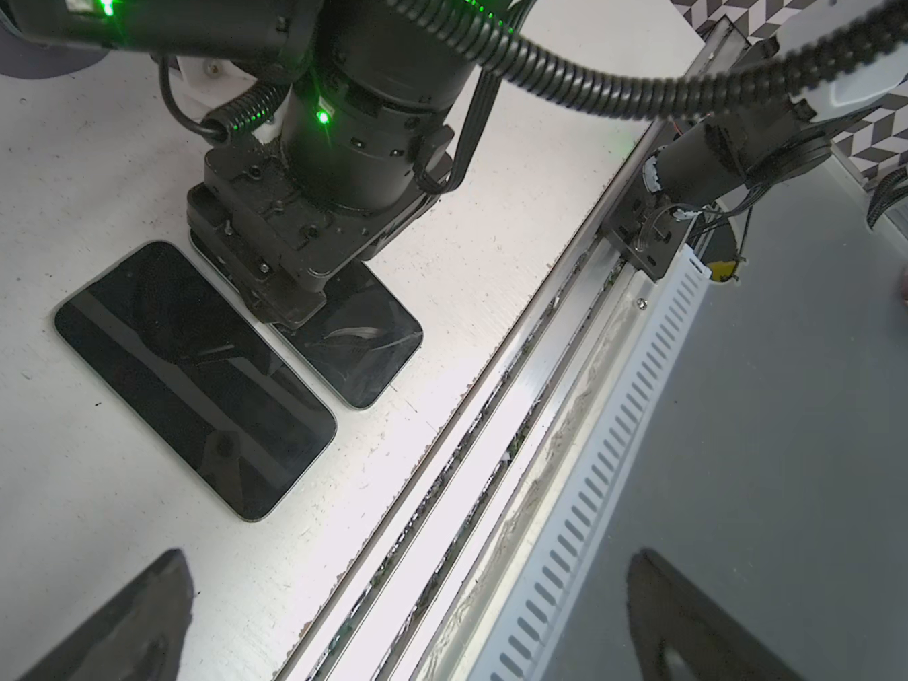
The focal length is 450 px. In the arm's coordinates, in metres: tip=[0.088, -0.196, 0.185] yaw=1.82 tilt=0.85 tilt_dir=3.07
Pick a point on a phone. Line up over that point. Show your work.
Phone: at (151, 326)
Where the gripper would land: (286, 515)
Error right in the image ≈ -0.080 m
Error up in the image ≈ 0.093 m
Image right, in the arm's axes = (cos(yaw), sin(yaw)) = (cos(1.82), sin(1.82)) = (-0.247, 0.969)
Image up, in the arm's axes = (-sin(yaw), cos(yaw)) = (-0.969, -0.247)
Move = error right × image right + error up × image up = -0.080 × (-0.247, 0.969) + 0.093 × (-0.969, -0.247) = (-0.070, -0.100) m
Goal = tip + move = (0.088, -0.196) + (-0.070, -0.100) = (0.018, -0.296) m
Distance to move = √((-0.070)² + (-0.100)²) = 0.122 m
Lined up before the move (within 0.02 m)? 0.122 ≥ 0.02, so no
